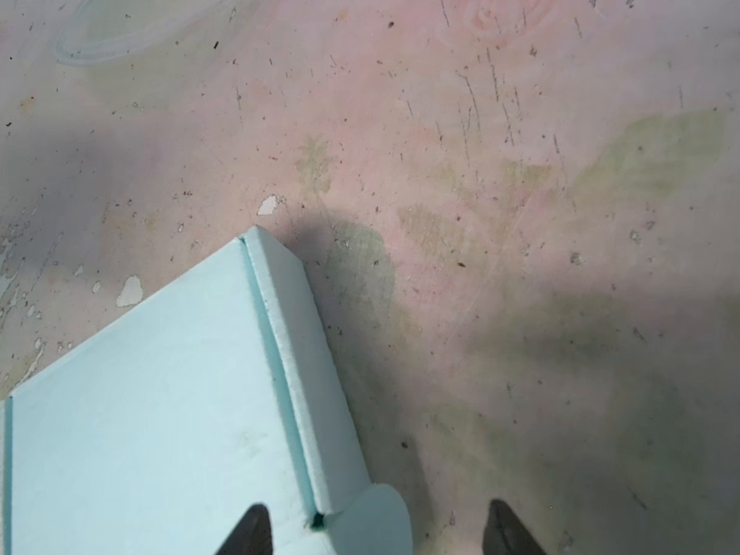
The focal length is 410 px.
Query: Give the depth of the spot at pixel (736, 396) relative to the camera. A rough figure will do.
Result: Roughly 125 mm from the viewpoint.
Query: Who's farther from the camera here, the spot at pixel (343, 145) or the spot at pixel (675, 259)?
Result: The spot at pixel (343, 145), I'd say.
Query: Depth estimate for the lid at (154, 444), please. A rough figure will do.
Result: Looks like 154 mm.
Query: Between the spot at pixel (54, 111) and the spot at pixel (119, 219), what's closest to the camera?
Result: The spot at pixel (119, 219) is nearer.
Query: How far back from the lens is the spot at pixel (442, 479)? A rough figure will do.
Result: About 152 mm.
Query: Please tell me the depth of the spot at pixel (477, 322) as seen from the camera. A rough figure will do.
Result: It's 161 mm away.
